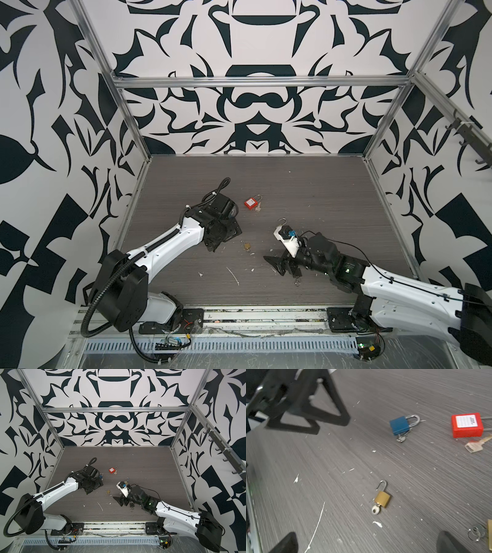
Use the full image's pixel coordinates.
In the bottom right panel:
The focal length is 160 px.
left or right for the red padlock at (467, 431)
right
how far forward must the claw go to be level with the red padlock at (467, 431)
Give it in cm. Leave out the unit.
20.5
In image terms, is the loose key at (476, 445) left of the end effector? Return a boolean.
False
